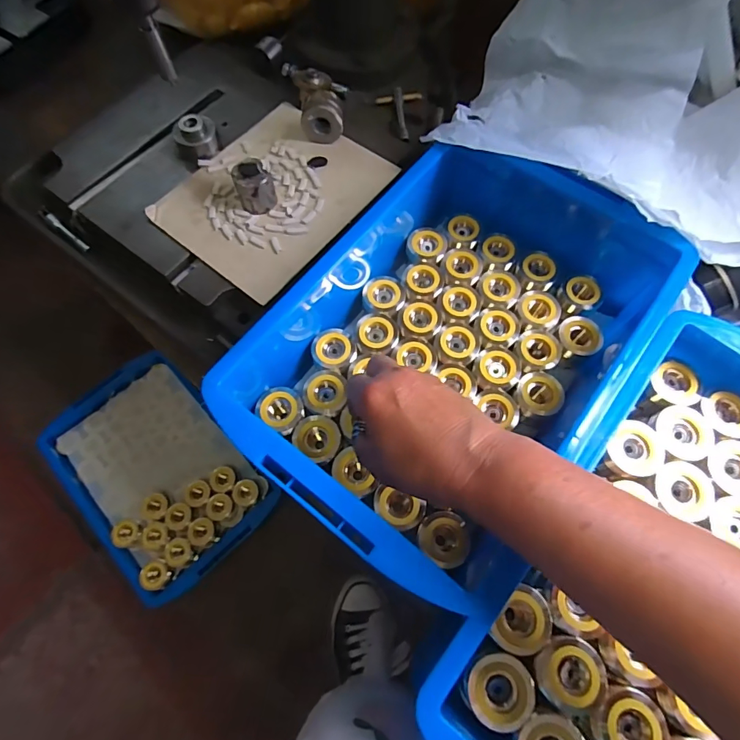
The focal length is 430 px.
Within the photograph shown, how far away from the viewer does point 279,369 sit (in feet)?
1.289

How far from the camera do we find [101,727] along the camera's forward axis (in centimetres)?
67.3

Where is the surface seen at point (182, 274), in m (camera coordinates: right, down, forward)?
(-0.171, -0.087, 0.395)

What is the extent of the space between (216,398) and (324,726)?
23.4 cm

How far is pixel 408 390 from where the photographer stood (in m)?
0.271

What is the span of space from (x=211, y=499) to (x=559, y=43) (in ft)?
2.319

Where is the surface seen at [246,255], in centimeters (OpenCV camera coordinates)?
(-11.1, -10.3, 38.9)

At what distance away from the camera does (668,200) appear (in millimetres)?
402

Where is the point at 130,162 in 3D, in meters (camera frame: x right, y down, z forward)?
(-0.245, -0.212, 0.442)

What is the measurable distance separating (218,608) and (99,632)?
19.1 centimetres

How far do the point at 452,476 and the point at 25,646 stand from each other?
2.688 ft

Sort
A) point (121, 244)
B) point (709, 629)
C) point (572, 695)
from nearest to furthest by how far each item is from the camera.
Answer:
point (709, 629) → point (572, 695) → point (121, 244)

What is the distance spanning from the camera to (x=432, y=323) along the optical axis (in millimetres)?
403

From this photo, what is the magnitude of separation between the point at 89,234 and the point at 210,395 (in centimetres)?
26.2

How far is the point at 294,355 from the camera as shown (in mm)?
398

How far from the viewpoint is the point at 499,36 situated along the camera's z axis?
463mm

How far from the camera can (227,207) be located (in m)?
0.411

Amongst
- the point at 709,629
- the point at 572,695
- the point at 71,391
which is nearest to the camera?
the point at 709,629

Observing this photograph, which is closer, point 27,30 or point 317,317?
point 317,317

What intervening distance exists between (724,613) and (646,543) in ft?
0.111

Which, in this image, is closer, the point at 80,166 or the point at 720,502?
the point at 720,502

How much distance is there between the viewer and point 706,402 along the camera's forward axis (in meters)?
0.333

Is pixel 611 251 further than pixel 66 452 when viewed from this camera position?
No
